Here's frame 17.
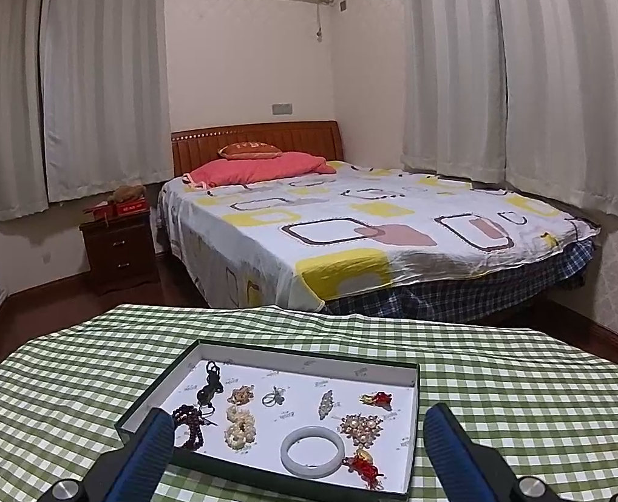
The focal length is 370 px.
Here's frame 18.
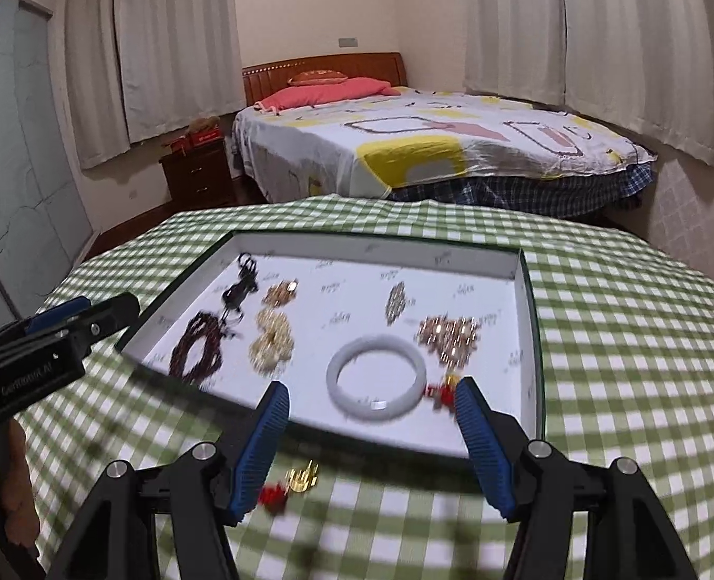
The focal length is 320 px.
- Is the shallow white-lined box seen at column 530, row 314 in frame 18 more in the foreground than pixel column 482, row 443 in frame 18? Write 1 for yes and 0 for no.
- 0
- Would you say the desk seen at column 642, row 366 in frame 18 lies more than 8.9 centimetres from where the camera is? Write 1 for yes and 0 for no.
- 1
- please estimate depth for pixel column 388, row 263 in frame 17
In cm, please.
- Its depth is about 80.5 centimetres.
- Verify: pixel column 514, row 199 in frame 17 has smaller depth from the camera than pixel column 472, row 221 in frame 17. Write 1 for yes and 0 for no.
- 0
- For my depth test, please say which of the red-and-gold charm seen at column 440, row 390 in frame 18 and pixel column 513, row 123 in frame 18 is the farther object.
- Pixel column 513, row 123 in frame 18 is further.
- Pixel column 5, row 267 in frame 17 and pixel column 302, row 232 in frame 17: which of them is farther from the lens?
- Pixel column 5, row 267 in frame 17 is further.
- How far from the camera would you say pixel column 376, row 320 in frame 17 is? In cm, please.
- 69.1 centimetres, roughly.
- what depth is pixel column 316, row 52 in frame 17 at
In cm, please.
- Looks like 285.6 centimetres.
